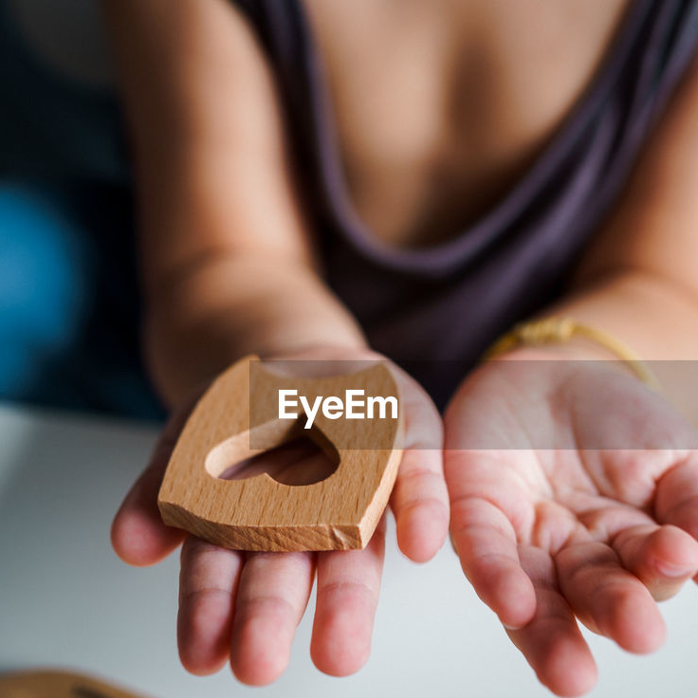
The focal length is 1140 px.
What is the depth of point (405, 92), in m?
0.374
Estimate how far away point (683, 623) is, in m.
0.274
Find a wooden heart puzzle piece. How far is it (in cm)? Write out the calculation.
Pixel: (262, 429)
Edges: (159, 492), (400, 431)
Span in pixels = sqrt((400 - 159)^2 + (492 - 431)^2) = 249 px
True span: about 5.3 cm
Depth = focal length * true span / span in pixels = 1140 * 5.3 / 249 = 24.3 cm
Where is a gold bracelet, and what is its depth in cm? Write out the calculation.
Pixel: (565, 334)
Edges: (508, 332), (662, 386)
Span in pixels = sqrt((662 - 508)^2 + (386 - 332)^2) = 163 px
True span: about 4.4 cm
Depth = focal length * true span / span in pixels = 1140 * 4.4 / 163 = 30.8 cm
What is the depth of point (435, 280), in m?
0.388
